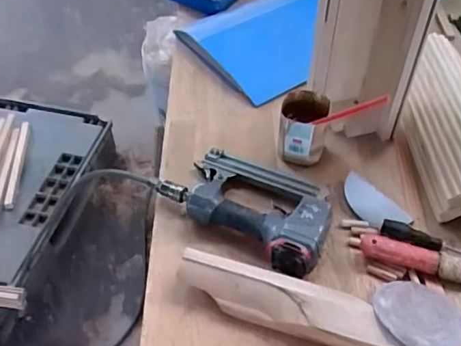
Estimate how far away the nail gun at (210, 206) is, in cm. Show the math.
Edge pixels: (160, 182), (308, 273)
Actual size ~ 25.3 cm
Apparent size = sqrt((308 - 160)**2 + (273 - 182)**2) = 174 px
Focal length ~ 500 px
Distance = focal length * actual size / apparent size = 500 * 25.3 / 174 = 72.7 cm
